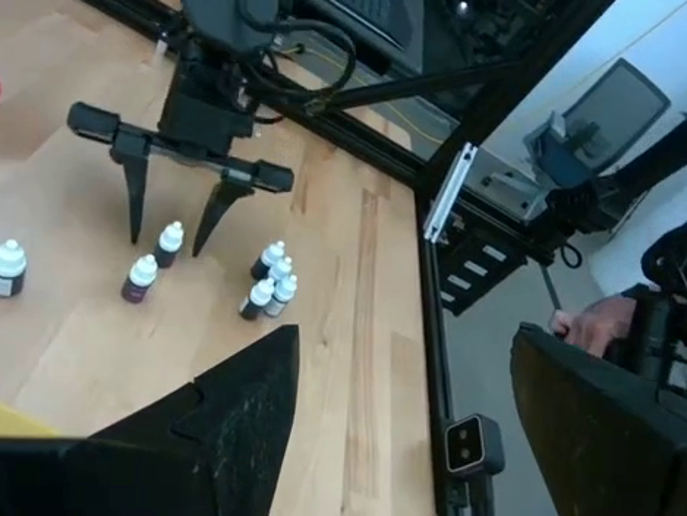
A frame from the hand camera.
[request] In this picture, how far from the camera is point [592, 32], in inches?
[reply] Its depth is about 108.6 in.
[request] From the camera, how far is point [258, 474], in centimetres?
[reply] I'd estimate 7.8 cm.
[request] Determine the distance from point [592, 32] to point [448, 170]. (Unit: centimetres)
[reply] It comes to 270.6 cm.
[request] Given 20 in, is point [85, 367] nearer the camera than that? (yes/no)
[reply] yes
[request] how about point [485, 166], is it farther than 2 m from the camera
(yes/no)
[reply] yes
